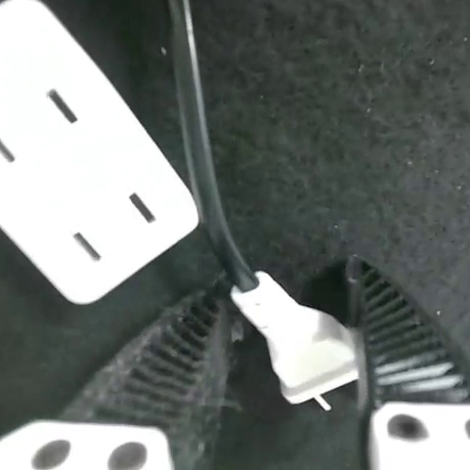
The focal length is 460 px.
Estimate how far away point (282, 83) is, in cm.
10.9
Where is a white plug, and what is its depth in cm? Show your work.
Pixel: (310, 346)
Opposite edges: (271, 278), (330, 389)
Size in the image = √((330 - 271)² + (389 - 278)²) = 126 px
Real size ≈ 3.1 cm
Distance from the camera = focal length · real size / size in the image = 460 · 3.1 / 126 = 11.3 cm
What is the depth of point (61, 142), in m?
0.08
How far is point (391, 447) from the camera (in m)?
0.07
